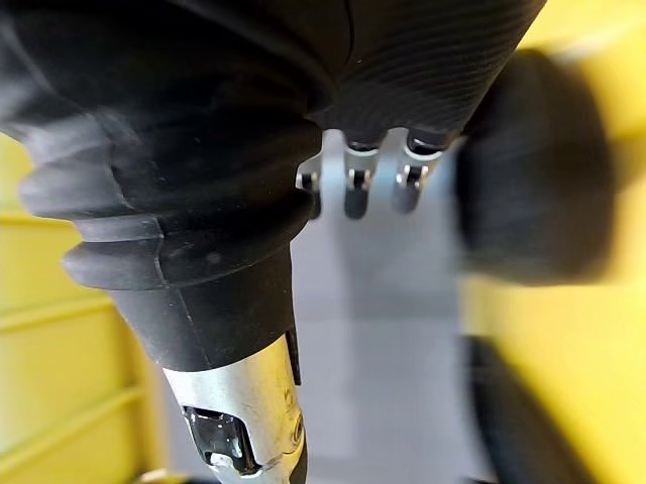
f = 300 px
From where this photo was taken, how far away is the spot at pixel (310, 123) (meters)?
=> 0.065
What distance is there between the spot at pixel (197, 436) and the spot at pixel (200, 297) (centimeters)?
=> 4.9
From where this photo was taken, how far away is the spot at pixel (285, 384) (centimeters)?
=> 9.8
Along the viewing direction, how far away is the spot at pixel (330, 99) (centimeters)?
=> 6.4
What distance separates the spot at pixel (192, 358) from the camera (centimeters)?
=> 8.0
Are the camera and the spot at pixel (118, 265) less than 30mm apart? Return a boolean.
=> False
